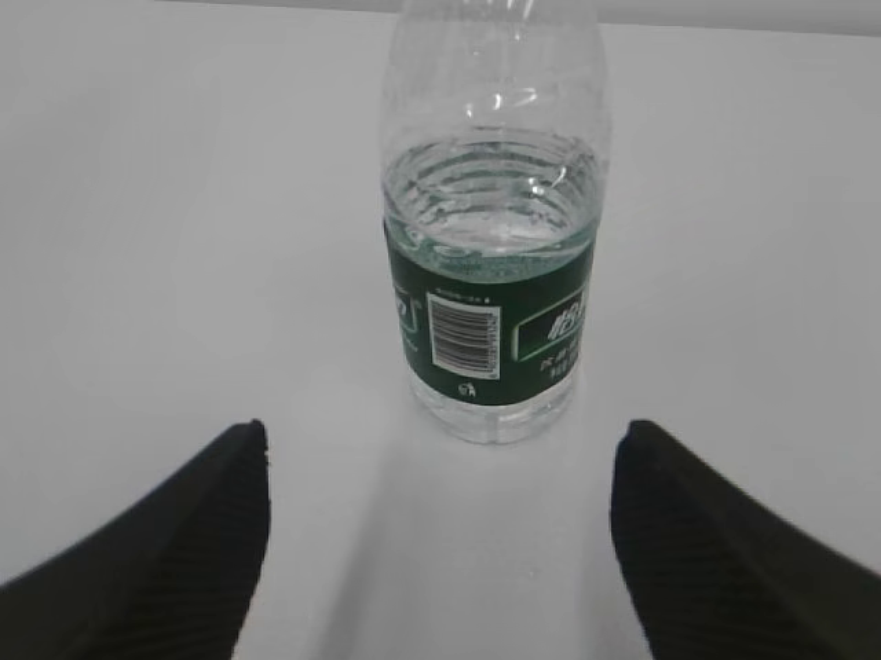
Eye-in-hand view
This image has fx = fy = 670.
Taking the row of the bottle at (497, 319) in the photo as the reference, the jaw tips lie below it.
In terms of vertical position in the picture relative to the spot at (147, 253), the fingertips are further down.
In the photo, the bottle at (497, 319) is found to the right of the gripper.
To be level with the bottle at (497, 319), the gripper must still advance 0.06 metres.
